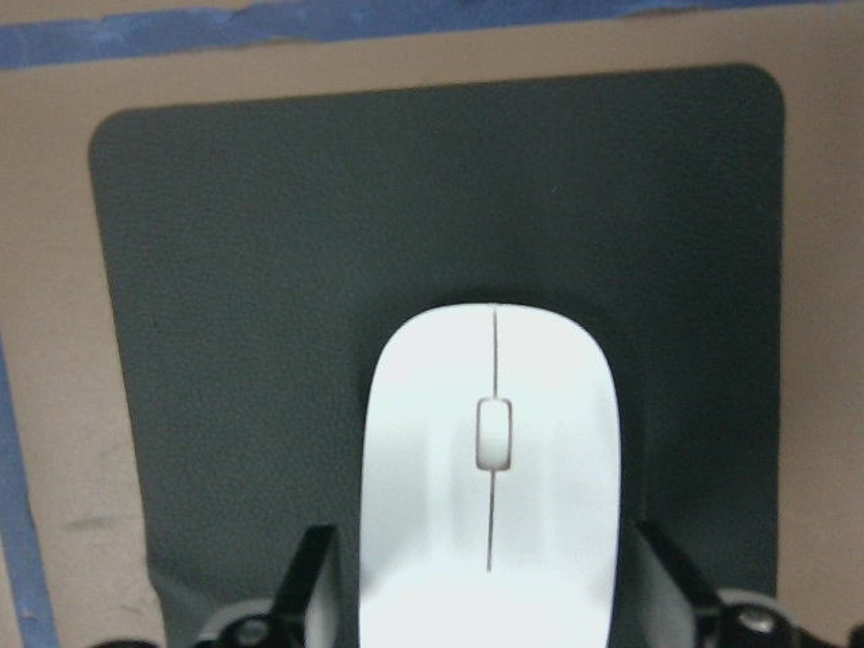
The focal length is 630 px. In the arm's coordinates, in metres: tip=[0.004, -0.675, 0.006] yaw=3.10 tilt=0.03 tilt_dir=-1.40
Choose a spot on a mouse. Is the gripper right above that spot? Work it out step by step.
Mouse: at (490, 493)
Going straight down, the gripper lands at: (481, 551)
Offset right in the image ≈ 0.002 m
Offset up in the image ≈ 0.021 m
Image right, in the arm's axes = (cos(yaw), sin(yaw)) = (cos(3.10), sin(3.10)) = (-0.999, 0.042)
Image up, in the arm's axes = (-sin(yaw), cos(yaw)) = (-0.042, -0.999)
Move = offset right × image right + offset up × image up = 0.002 × (-0.999, 0.042) + 0.021 × (-0.042, -0.999) = (-0.003, -0.021) m
Target = tip + move = (0.004, -0.675) + (-0.003, -0.021) = (0.001, -0.696) m
Distance to move = √((-0.003)² + (-0.021)²) = 0.021 m
Lined up (within 0.02 m)? 0.021 ≥ 0.02, so no
